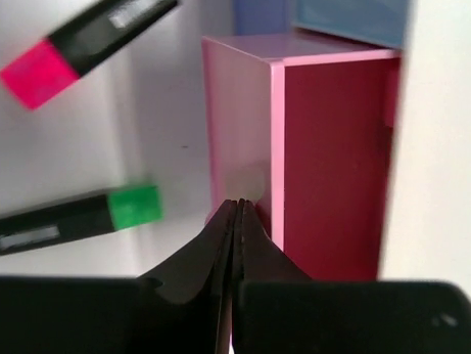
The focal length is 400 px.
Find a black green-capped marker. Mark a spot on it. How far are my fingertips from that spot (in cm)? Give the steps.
Where the fingertips would meet: pixel (237, 209), depth ≈ 14.9 cm
Black green-capped marker: pixel (114, 210), depth ≈ 25.8 cm
Ahead = object depth - fingertip depth = 25.8 - 14.9 = 10.9 cm
Right of the fingertips ≈ -8.4 cm
Down from the fingertips ≈ 1.3 cm
Distance = √(ahead² + right² + down²) = √(10.9² + (-8.4)² + 1.3²) = 13.8 cm
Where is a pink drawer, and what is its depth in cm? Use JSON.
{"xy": [298, 117], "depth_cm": 17.7}
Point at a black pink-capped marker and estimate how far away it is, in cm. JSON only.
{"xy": [89, 38], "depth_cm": 21.6}
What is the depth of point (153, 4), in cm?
22.3
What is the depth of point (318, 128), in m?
0.178
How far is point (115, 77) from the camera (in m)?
0.241
